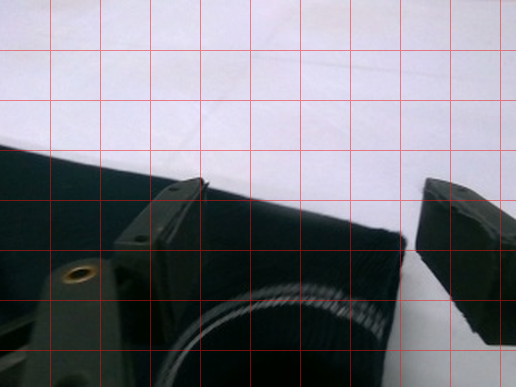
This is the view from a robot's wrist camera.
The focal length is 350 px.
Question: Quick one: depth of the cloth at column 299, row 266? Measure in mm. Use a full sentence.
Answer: The distance from the camera to the cloth at column 299, row 266 comes out to 134 mm.

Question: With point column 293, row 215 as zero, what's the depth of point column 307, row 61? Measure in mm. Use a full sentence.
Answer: The extra depth of point column 307, row 61 over point column 293, row 215 is 117 mm.

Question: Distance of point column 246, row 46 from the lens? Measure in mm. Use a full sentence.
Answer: The distance from the camera to point column 246, row 46 comes out to 310 mm.

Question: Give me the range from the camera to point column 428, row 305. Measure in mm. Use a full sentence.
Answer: The z-distance from the camera to point column 428, row 305 is 139 mm.

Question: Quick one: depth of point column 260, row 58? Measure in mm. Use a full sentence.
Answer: The camera is separated from point column 260, row 58 by 291 mm.

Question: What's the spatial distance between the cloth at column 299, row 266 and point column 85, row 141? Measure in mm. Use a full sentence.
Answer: Measured point to point, the cloth at column 299, row 266 and point column 85, row 141 are 178 mm apart.

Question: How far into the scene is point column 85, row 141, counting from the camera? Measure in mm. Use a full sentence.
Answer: Judging by eye, point column 85, row 141 is 239 mm from the camera.

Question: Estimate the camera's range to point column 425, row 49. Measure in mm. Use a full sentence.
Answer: From the viewpoint of this photo, point column 425, row 49 is 273 mm away.

